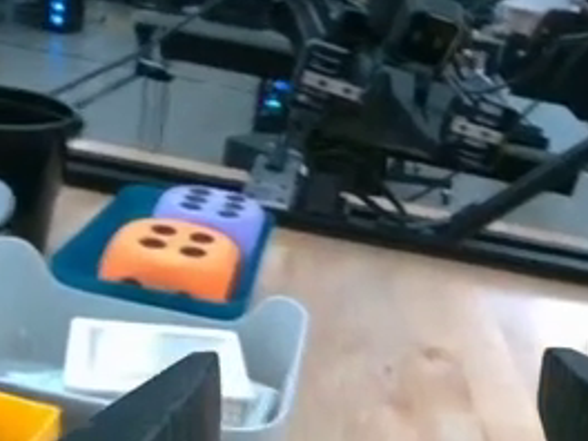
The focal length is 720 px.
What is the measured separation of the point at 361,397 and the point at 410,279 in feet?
0.78

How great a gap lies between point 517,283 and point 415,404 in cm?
29.9

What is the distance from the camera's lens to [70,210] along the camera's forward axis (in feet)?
2.32

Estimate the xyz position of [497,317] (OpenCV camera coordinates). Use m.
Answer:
(0.188, 0.089, 0.657)

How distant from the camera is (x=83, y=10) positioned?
4540 millimetres

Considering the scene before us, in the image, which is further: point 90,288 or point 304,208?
point 304,208

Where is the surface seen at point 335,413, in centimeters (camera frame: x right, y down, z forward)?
(2.7, 12.6, 46.8)

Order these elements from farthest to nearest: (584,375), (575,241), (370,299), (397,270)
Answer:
(575,241)
(397,270)
(370,299)
(584,375)

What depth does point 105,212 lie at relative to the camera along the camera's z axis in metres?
0.53

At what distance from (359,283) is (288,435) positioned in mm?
253

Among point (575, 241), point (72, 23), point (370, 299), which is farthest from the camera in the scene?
point (72, 23)

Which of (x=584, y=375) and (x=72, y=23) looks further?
(x=72, y=23)

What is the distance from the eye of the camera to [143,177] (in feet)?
2.60

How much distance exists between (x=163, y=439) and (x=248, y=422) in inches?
11.59

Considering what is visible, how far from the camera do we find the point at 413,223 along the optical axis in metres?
0.78

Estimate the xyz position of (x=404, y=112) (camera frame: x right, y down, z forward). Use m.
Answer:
(0.081, -0.079, 0.534)

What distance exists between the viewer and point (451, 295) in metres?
0.69

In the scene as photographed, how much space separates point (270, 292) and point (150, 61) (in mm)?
730

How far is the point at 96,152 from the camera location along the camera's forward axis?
0.84 meters

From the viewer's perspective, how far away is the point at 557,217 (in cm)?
88.1

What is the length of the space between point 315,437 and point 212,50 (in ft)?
2.78

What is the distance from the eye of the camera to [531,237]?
83.7cm

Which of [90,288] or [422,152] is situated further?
[422,152]
